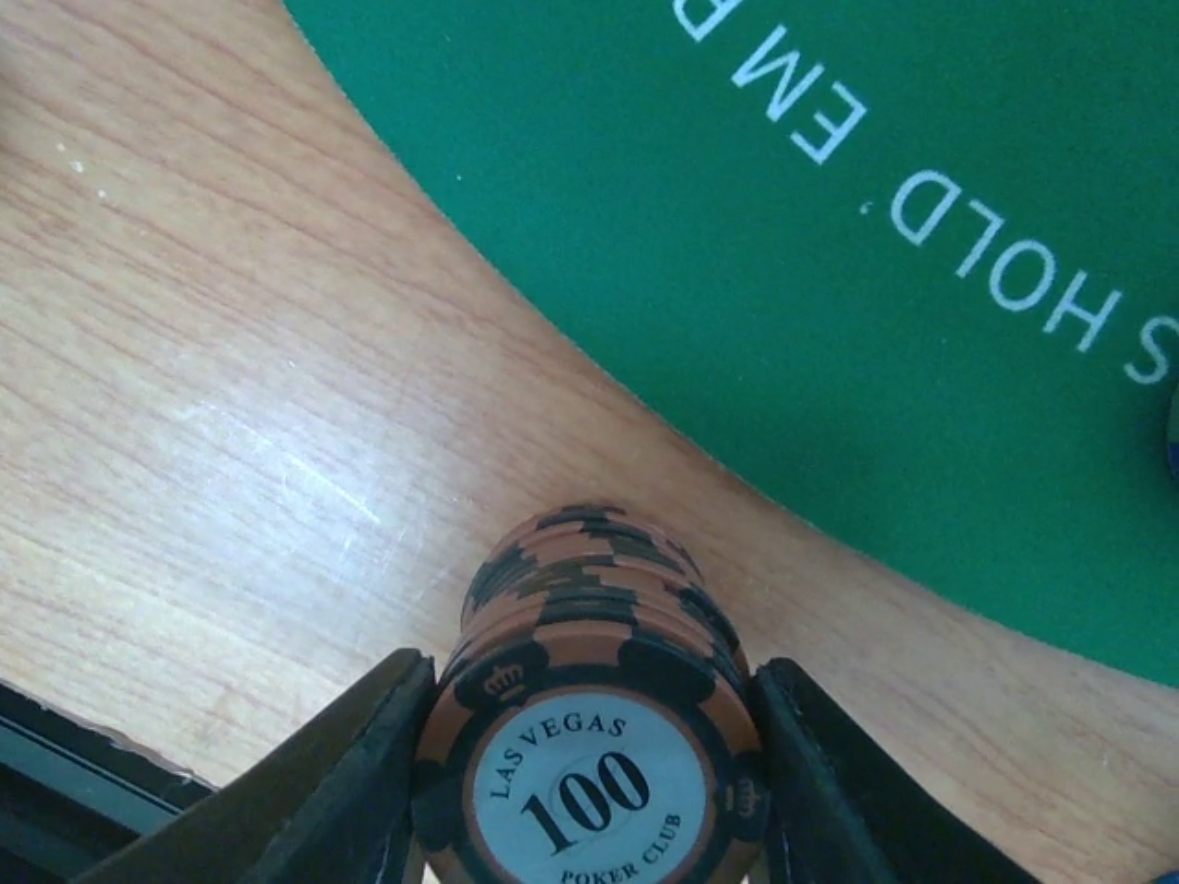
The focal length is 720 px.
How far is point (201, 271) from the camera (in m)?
0.110
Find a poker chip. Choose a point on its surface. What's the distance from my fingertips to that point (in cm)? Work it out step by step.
Where the fingertips would meet: pixel (598, 696), depth ~ 9.5 cm
Poker chip: pixel (592, 746), depth ~ 7.8 cm
Ahead = object depth - fingertip depth = 7.8 - 9.5 = -1.7 cm
Right of the fingertips ~ -0.1 cm
Down from the fingertips ~ -0.1 cm
Total distance = sqrt(ahead**2 + right**2 + down**2) = sqrt((-1.7)**2 + (-0.1)**2 + (-0.1)**2) = 1.7 cm
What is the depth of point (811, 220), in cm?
10.6
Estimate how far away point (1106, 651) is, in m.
0.116
